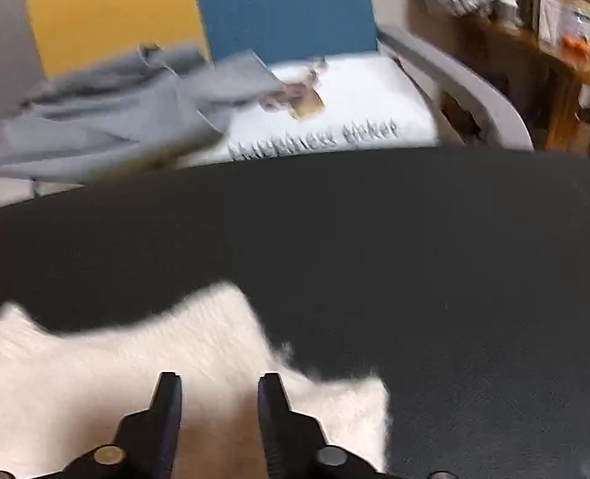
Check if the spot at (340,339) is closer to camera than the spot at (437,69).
yes

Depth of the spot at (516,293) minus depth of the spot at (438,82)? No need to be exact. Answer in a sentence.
Depth difference is -355mm.

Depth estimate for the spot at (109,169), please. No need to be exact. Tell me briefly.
544mm, roughly.

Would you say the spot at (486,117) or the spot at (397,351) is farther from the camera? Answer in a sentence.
The farther one is the spot at (486,117).

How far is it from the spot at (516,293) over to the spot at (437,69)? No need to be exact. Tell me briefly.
Looks like 488mm.

